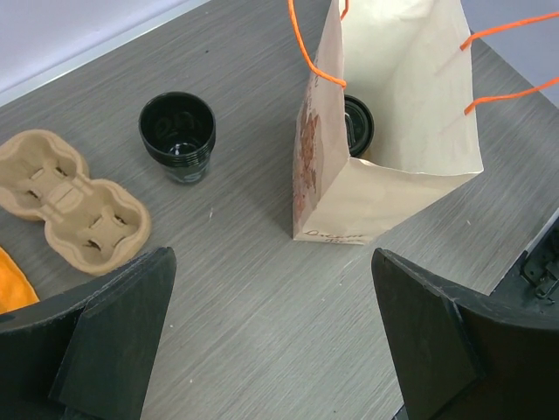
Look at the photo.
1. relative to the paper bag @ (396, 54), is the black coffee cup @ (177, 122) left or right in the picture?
Left.
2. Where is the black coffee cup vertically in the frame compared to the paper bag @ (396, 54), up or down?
Down.
